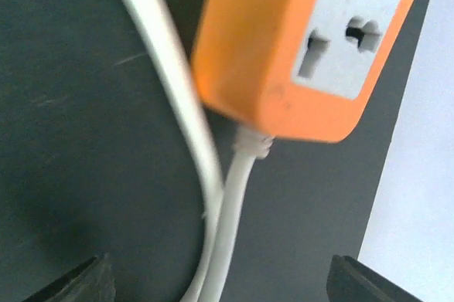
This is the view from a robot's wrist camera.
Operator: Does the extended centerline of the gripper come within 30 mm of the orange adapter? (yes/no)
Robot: No.
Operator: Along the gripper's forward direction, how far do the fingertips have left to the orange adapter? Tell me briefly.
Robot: Looks like 6 mm.
